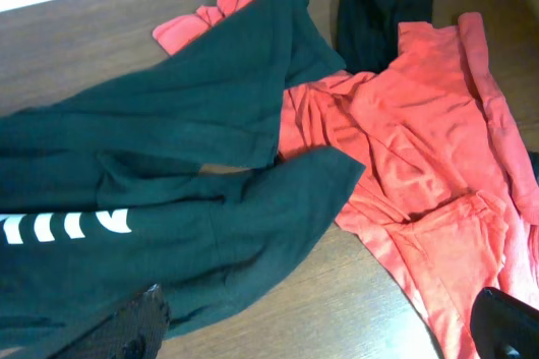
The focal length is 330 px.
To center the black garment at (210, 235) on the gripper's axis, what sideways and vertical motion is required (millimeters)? left by 126 mm and down by 141 mm
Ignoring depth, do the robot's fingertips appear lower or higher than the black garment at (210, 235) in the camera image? lower
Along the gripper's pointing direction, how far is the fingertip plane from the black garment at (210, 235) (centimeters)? around 24.5 cm
